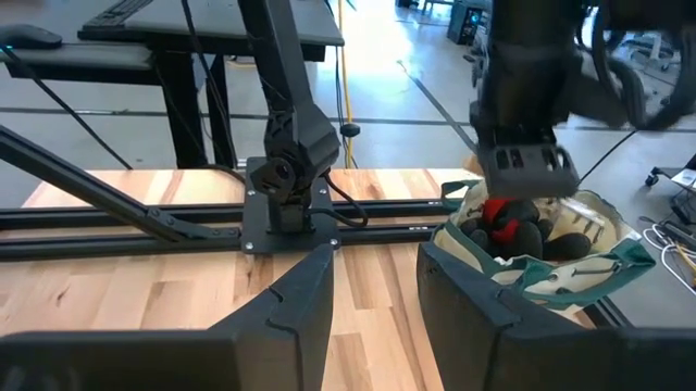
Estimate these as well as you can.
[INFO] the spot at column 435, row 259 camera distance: 9 centimeters
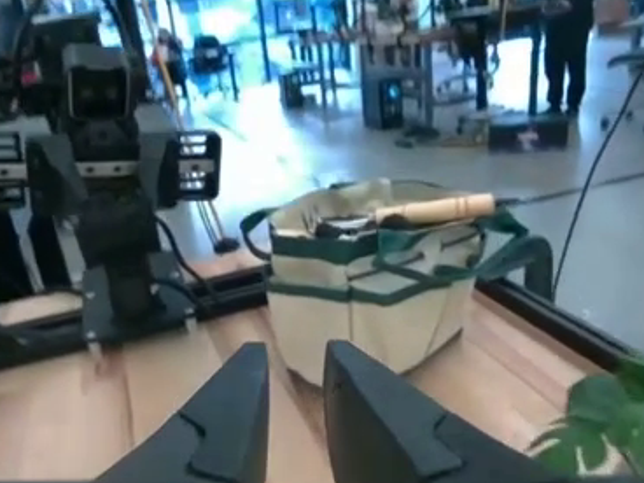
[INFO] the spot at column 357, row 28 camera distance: 528 centimeters
